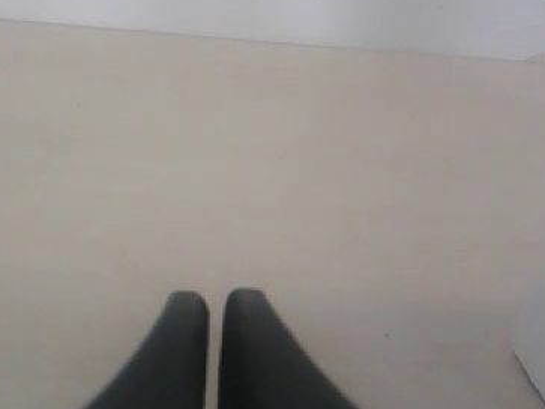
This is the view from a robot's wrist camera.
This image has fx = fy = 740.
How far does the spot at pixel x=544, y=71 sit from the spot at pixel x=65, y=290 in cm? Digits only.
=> 53.7
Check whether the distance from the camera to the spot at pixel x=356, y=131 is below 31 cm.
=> No
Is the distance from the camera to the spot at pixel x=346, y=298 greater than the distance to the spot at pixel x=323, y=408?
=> Yes
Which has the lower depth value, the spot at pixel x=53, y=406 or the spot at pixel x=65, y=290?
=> spot at pixel x=53, y=406
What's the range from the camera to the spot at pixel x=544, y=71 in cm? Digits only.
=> 73.7
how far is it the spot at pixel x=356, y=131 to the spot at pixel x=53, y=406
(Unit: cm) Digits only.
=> 33.5
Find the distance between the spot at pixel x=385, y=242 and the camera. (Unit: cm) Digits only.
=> 47.1
